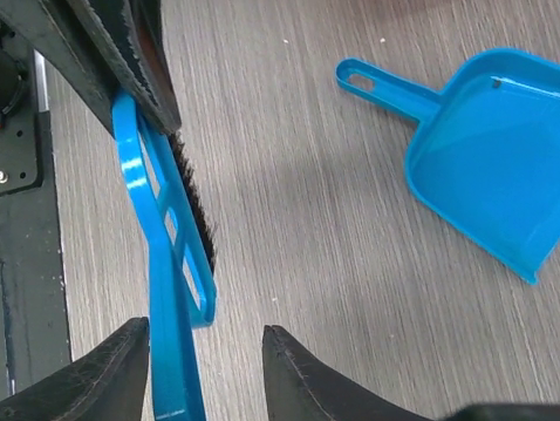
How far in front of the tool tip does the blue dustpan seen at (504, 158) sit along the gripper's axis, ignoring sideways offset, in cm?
about 17.5cm

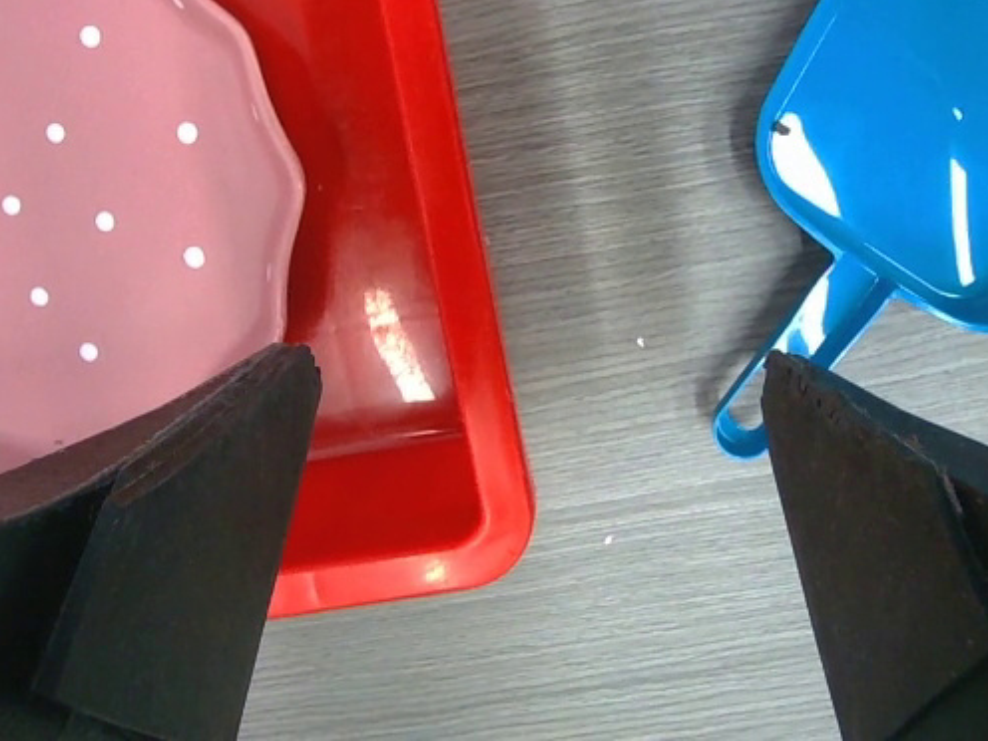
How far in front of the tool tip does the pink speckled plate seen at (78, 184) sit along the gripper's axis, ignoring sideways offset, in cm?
about 10.6cm

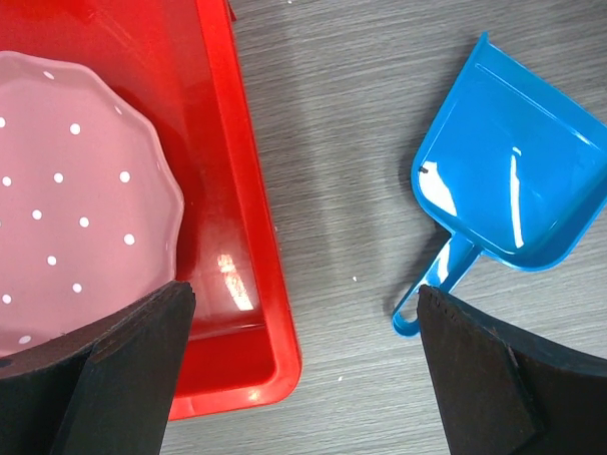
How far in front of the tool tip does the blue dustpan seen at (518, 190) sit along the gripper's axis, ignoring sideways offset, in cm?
about 10.8cm

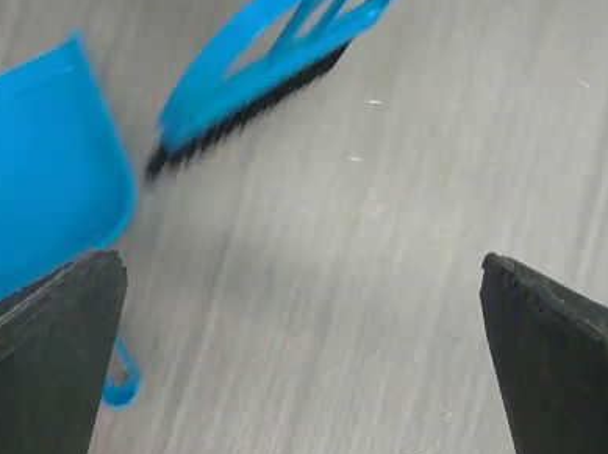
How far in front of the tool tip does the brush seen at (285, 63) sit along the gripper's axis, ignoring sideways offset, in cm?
about 7.7cm

